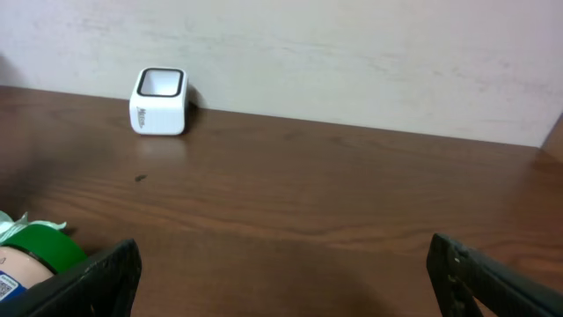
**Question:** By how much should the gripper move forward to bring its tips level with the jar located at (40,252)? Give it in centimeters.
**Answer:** Close to 8.6cm.

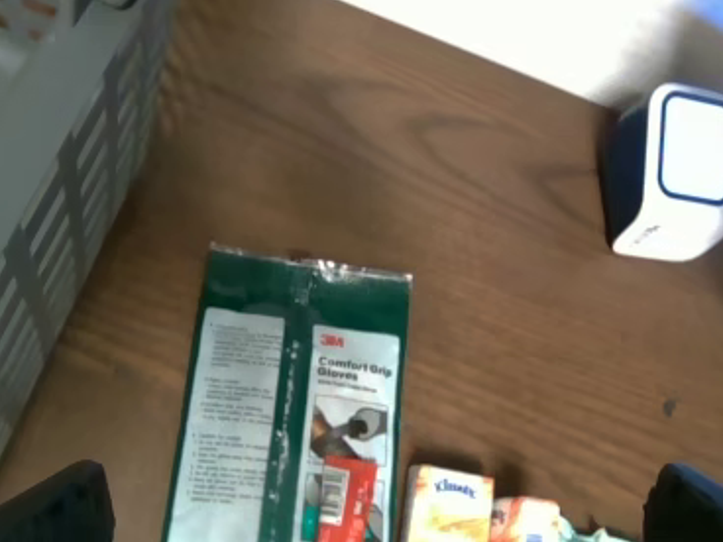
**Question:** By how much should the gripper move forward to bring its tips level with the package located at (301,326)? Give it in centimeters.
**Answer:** Close to 29.3cm.

